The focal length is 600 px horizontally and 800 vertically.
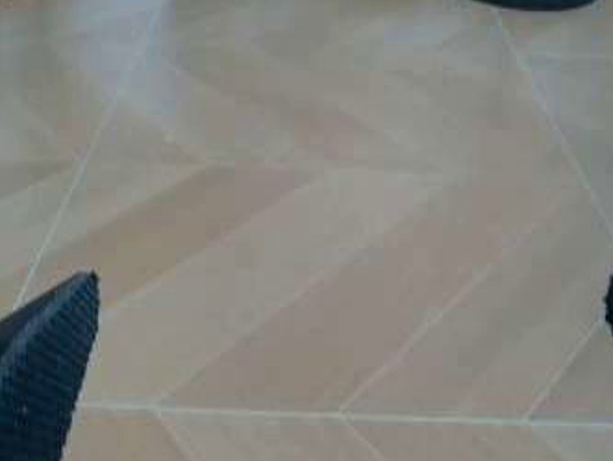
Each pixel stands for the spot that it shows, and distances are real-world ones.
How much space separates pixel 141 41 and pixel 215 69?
0.656 feet

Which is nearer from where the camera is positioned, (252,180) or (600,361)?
(600,361)

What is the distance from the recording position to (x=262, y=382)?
2.210 ft

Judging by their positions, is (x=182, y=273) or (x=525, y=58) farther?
(x=525, y=58)

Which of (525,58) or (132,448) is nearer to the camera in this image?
(132,448)

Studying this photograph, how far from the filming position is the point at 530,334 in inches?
28.89

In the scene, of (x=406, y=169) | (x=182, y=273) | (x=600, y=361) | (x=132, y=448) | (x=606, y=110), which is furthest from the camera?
(x=606, y=110)

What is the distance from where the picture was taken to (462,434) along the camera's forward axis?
24.87 inches

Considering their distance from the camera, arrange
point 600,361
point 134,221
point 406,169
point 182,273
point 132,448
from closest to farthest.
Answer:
point 132,448
point 600,361
point 182,273
point 134,221
point 406,169

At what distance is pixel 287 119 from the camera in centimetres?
107.9

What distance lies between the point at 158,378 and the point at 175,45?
0.76 metres

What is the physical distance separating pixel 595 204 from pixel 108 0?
113.7 cm

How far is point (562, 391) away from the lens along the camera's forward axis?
0.68 m

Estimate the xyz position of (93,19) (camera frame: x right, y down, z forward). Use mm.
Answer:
(-489, -361, 1381)

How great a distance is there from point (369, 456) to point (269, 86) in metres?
0.69

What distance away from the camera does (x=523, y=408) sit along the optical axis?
657 millimetres

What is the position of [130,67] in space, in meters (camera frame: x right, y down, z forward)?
(-0.355, -0.245, 1.213)

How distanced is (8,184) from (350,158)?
54.5 centimetres

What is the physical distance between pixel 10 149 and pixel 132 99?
22.8 centimetres

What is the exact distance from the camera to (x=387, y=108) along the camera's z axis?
1.11 metres

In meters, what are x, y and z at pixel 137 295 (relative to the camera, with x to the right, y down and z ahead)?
(-0.218, 0.063, 0.765)

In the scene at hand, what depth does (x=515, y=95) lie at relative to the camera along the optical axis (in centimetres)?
115.9

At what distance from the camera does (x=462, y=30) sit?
4.468 ft
